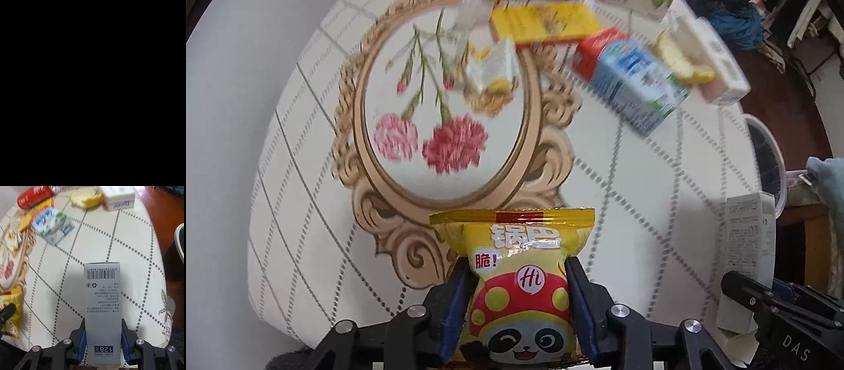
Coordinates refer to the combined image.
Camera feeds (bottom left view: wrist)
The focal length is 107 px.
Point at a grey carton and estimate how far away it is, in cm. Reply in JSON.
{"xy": [102, 307], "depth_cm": 9.1}
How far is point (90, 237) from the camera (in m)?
0.135
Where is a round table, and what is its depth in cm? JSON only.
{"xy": [104, 233], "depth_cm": 13.2}
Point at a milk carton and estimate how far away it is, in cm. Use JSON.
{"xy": [51, 225], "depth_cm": 11.9}
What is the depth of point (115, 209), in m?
0.131
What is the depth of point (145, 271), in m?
0.121
